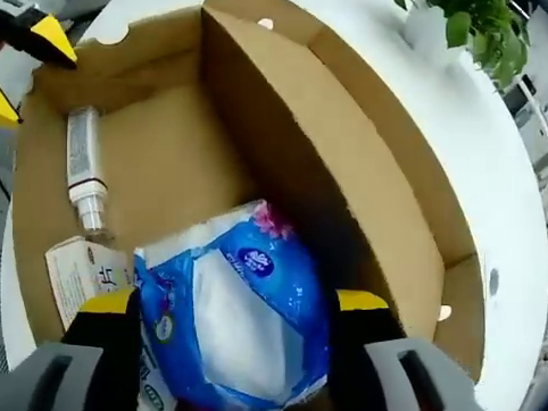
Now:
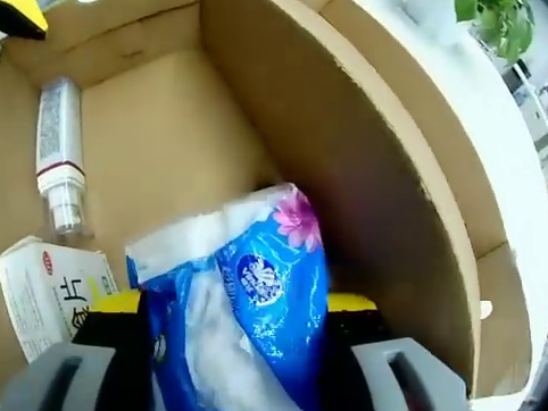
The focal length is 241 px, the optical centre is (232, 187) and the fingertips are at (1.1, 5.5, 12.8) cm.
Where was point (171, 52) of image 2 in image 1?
[176, 86]
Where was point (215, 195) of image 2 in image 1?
[211, 208]
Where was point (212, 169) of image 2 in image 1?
[209, 187]
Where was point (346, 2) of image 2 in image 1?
[332, 38]
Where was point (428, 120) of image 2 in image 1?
[399, 150]
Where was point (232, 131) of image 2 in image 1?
[225, 156]
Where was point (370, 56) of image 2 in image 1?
[349, 90]
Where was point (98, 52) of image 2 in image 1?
[117, 86]
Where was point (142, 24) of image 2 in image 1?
[153, 63]
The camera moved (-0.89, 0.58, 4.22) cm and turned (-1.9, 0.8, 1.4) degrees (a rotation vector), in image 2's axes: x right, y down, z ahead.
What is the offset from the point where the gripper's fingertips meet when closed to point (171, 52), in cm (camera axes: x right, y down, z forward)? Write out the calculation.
Same point in image 1: (176, 86)
Lens distortion: too large to triangulate
Depth ≈ 16.8 cm
Right of the camera ≈ -4.9 cm
Down from the camera ≈ -11.0 cm
Offset = (right, down, depth) − fingertips = (-4.9, -11.0, 16.8) − (1.1, 5.5, 12.8) = (-6.0, -16.5, 4.0) cm
Between the fingers? no
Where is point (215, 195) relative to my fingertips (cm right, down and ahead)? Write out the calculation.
Same point in image 1: (211, 208)
Lens distortion: small
Without the rotation = (211, 208) rotated by (1.9, -0.8, -1.4) degrees = (208, 201)
Disparity in x = 208 − 215 = -7 px, too small to triangulate
Depth ≈ 14.0 cm
Right of the camera = (x − centre x) × depth / focal length = (215 − 232) × 14.0 / 241 = -1.0 cm
Down from the camera = (y − centre y) × depth / focal length = (195 − 187) × 14.0 / 241 = 0.5 cm
Offset = (right, down, depth) − fingertips = (-1.0, 0.5, 14.0) − (1.1, 5.5, 12.8) = (-2.1, -5.0, 1.2) cm
Between the fingers? no
